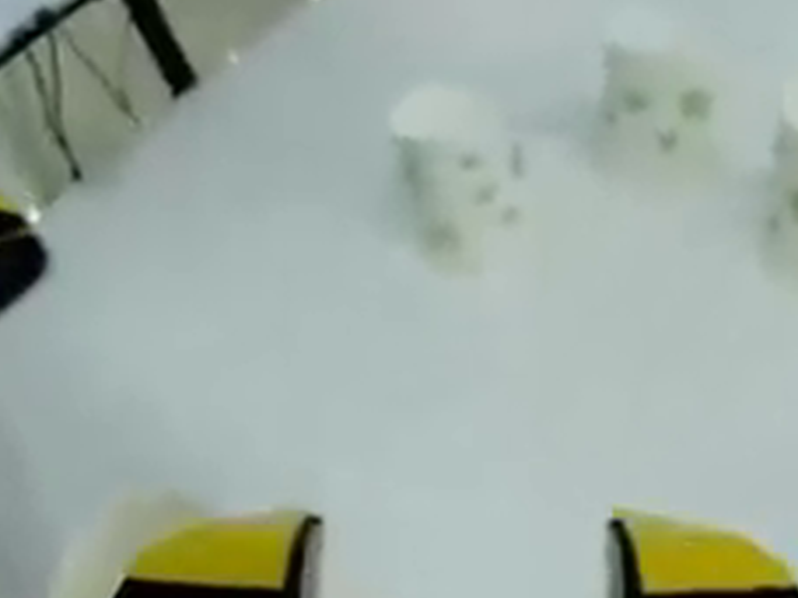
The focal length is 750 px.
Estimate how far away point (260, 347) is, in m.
0.379
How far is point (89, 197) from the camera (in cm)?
56.8
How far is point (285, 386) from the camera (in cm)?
35.3
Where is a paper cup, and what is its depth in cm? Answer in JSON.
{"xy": [467, 190], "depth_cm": 35.2}
